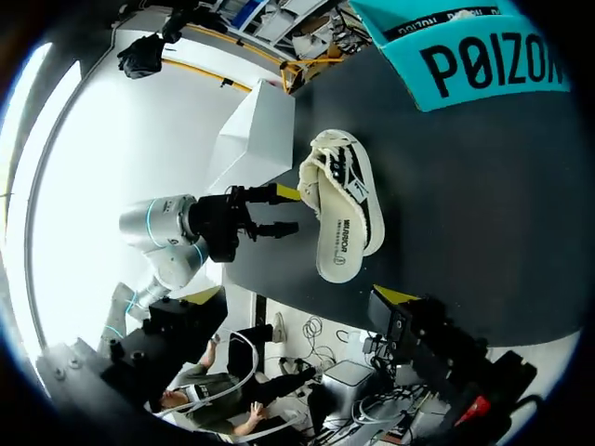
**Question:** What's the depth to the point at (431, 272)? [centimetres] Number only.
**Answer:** 22.5

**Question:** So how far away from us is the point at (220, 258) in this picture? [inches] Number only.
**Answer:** 11.3

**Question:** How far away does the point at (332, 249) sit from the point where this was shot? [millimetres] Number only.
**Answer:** 274

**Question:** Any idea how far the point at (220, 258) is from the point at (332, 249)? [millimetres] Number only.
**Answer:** 171

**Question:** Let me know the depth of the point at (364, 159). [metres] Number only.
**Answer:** 0.318

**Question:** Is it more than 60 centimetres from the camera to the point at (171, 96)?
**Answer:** Yep

